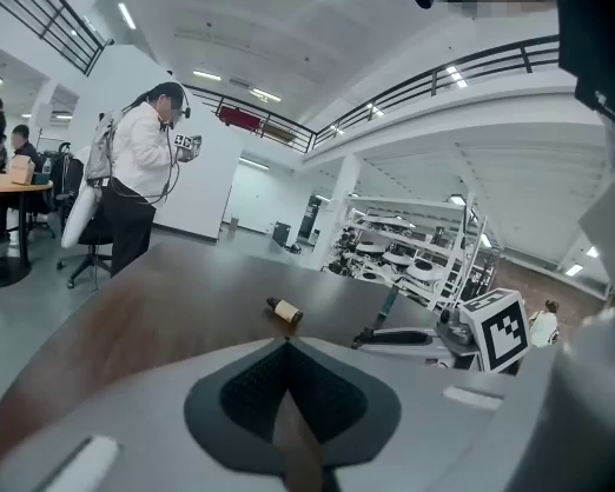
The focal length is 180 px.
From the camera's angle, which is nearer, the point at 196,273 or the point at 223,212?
the point at 196,273

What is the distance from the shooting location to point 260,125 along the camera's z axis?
442.8 centimetres

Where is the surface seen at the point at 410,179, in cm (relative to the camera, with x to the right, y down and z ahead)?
(225.8, -144.0, 354.8)

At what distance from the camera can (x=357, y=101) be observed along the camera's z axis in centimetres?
457.8

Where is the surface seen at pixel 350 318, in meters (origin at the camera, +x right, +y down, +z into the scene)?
(0.114, 0.186, 0.439)

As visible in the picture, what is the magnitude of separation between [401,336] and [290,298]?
0.28 m

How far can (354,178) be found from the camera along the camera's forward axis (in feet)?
9.94

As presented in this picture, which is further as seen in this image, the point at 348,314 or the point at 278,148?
the point at 278,148

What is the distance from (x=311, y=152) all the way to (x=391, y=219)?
3.21 meters

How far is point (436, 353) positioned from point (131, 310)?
0.38 metres

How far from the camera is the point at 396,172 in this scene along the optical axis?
354.1 cm

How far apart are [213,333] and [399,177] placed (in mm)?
4443

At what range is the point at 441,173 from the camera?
273.9 centimetres

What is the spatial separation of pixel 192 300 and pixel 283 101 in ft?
28.65

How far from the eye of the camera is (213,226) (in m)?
3.22

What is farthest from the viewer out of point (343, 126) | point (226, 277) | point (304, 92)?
point (304, 92)

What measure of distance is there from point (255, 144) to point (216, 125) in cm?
180.0

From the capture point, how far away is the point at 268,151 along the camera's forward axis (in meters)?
4.59

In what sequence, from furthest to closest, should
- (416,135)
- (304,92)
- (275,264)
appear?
(304,92), (416,135), (275,264)

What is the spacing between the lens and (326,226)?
3.17 m

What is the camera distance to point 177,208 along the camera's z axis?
9.076 ft

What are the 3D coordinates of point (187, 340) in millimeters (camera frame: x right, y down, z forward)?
(-154, 126, 185)

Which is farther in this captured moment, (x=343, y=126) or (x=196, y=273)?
(x=343, y=126)
